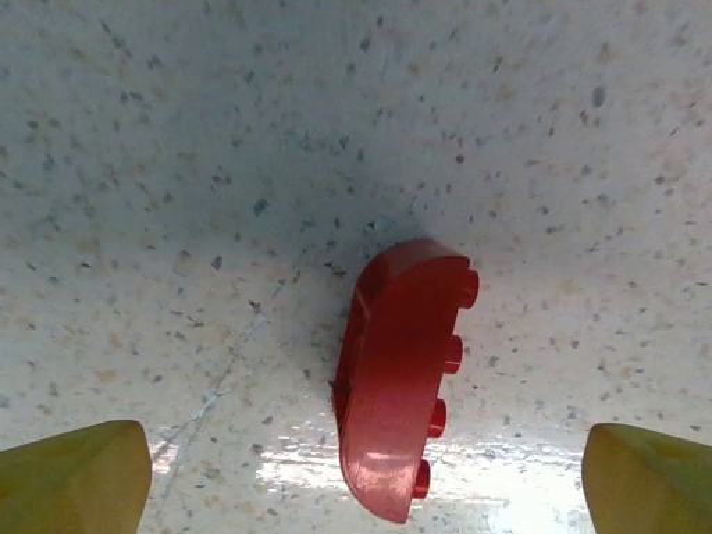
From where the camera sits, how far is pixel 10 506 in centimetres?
6.5

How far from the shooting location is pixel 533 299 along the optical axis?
151 mm

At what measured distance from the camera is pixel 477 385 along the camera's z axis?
154mm

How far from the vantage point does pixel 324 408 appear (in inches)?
5.97

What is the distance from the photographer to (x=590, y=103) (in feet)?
0.472

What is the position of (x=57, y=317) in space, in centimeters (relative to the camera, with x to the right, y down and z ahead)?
(-7.8, 1.3, 14.2)

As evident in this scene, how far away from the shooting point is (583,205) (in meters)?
0.148

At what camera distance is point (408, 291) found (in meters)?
0.118

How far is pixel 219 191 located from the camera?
14.0 centimetres

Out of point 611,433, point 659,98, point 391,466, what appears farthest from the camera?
point 659,98

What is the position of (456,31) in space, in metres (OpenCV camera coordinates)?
(0.026, -0.061, 0.138)

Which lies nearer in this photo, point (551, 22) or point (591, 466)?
point (591, 466)

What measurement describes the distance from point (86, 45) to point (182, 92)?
0.084 ft

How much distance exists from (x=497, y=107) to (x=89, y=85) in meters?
0.104

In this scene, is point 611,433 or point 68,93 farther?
point 68,93

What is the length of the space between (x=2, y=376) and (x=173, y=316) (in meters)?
0.048

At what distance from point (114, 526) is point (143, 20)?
113 millimetres
